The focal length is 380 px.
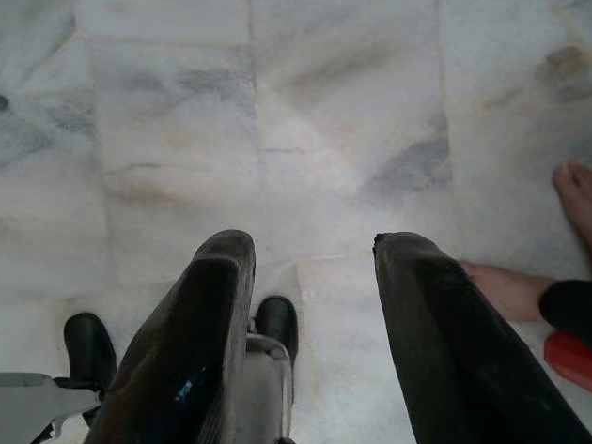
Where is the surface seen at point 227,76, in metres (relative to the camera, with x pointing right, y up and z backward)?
(-0.118, 0.252, -0.650)

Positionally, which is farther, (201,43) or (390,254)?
(201,43)

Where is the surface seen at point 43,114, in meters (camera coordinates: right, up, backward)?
(-0.446, 0.191, -0.663)

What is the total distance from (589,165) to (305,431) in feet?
2.136

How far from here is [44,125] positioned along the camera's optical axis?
0.663 m

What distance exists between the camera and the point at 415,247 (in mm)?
83

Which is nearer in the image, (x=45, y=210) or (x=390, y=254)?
(x=390, y=254)

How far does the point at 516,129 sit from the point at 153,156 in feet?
2.036

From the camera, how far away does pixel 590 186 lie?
61.7 cm

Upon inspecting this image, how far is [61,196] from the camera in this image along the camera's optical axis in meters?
0.657

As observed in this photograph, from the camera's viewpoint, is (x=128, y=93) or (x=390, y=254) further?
(x=128, y=93)

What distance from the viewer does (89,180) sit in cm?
65.5

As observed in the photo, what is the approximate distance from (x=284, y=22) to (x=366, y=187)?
319mm

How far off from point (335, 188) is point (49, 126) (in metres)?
0.515

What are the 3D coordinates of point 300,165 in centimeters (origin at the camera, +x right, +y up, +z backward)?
(0.6, 9.6, -64.4)

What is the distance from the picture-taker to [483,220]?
2.078 feet

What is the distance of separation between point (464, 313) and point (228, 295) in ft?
0.129

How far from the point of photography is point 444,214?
0.634 metres

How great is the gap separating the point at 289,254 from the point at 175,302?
57.5cm

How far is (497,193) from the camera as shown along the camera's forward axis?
634 millimetres

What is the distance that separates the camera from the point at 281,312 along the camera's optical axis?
24.13 inches
